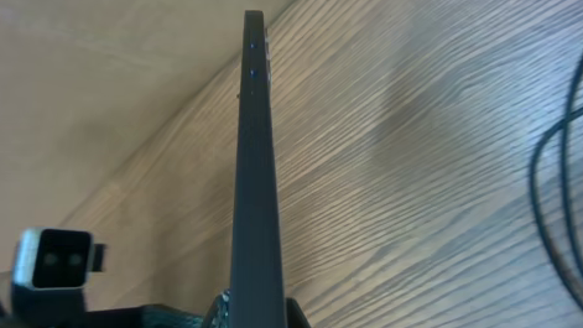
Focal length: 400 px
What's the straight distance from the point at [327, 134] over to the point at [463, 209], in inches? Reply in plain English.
The actual distance between the point at [327, 134] and the point at [463, 209] is close to 5.4 in.
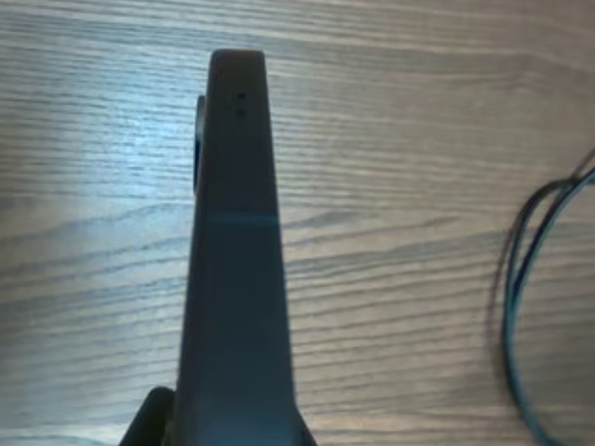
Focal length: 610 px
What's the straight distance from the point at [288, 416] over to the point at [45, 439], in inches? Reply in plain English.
The actual distance between the point at [288, 416] and the point at [45, 439] is close to 11.4 in.
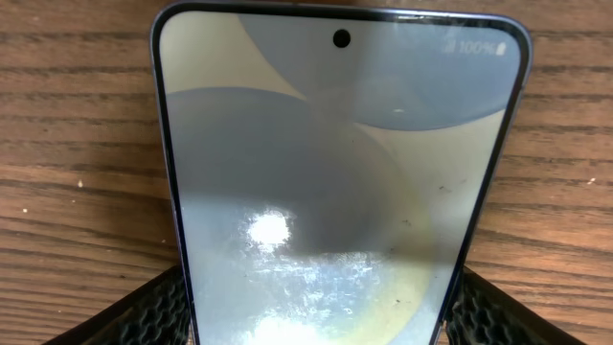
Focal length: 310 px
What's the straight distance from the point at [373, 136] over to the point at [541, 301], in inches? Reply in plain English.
The actual distance between the point at [373, 136] and the point at [541, 301] is close to 3.4 in.
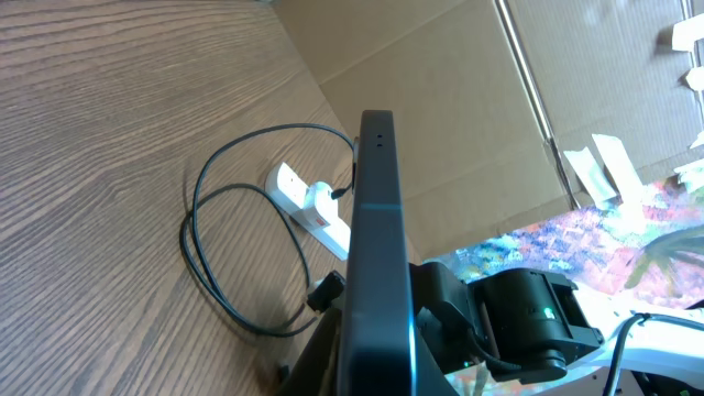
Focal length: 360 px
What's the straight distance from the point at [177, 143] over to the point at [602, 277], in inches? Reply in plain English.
The actual distance between the point at [177, 143] and the point at [602, 277] is close to 46.8 in.
